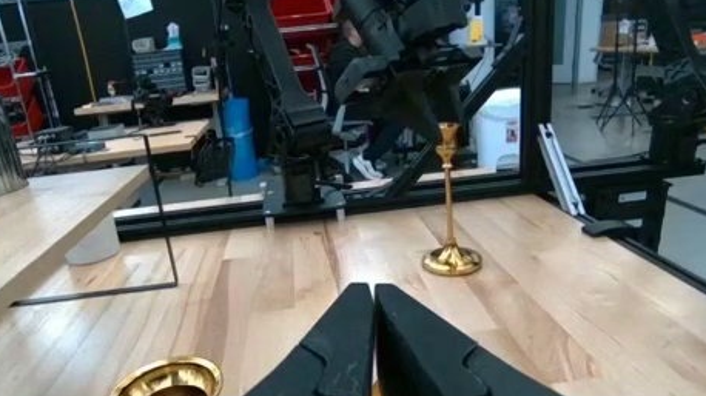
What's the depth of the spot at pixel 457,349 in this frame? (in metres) 0.072 metres
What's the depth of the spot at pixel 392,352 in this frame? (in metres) 0.083 metres
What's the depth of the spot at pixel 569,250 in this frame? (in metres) 0.590 metres
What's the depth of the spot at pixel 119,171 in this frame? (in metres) 0.508 metres
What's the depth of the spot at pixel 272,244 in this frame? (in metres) 0.680 metres
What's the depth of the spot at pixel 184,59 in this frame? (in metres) 4.619 metres
